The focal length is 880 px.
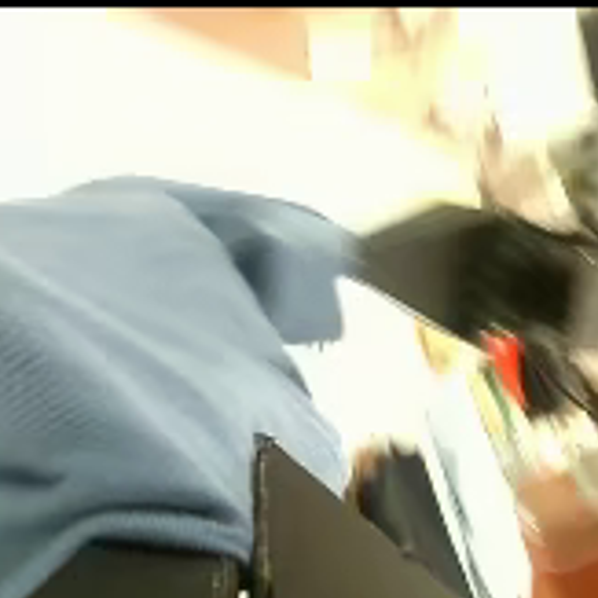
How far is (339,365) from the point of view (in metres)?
1.136

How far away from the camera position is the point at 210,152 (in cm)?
103.2

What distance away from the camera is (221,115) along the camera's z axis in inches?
43.50

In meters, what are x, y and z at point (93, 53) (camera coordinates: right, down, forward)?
(-0.204, -0.245, 0.875)

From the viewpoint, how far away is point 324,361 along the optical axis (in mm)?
1093

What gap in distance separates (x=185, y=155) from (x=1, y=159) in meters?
0.312

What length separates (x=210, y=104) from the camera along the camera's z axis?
3.572 feet

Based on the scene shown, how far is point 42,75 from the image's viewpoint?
30.55 inches

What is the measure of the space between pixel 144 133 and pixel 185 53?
0.722 ft

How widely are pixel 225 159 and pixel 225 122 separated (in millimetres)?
68

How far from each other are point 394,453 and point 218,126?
47.9 cm

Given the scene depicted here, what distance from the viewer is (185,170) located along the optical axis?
0.954 m

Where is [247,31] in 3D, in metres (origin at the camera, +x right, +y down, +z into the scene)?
(-0.076, -0.396, 1.316)

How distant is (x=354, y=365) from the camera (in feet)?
3.875

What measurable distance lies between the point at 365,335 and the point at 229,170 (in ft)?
1.110

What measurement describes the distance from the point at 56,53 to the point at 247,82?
1.470ft

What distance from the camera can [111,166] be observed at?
82.0 cm

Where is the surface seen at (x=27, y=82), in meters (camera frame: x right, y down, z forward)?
(-0.232, -0.186, 0.751)
